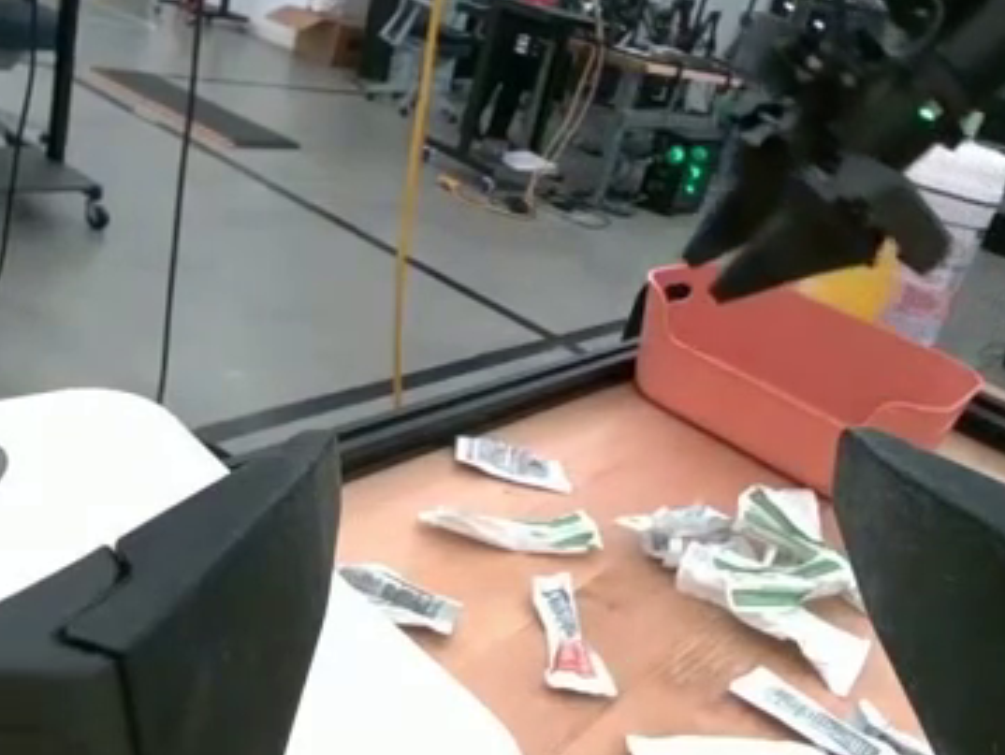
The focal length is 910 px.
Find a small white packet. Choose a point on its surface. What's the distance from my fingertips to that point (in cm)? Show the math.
Where the fingertips would meet: at (583, 460), depth ≈ 11.0 cm
Small white packet: at (506, 461), depth ≈ 46.6 cm
Ahead = object depth − fingertip depth = 46.6 − 11.0 = 35.6 cm
Right of the fingertips ≈ -0.6 cm
Down from the fingertips ≈ 6.3 cm
Straight-line distance = √(ahead² + right² + down²) = √(35.6² + (-0.6)² + 6.3²) = 36.2 cm
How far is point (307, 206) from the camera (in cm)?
337.7
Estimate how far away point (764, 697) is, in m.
0.346
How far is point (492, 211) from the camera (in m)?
3.968
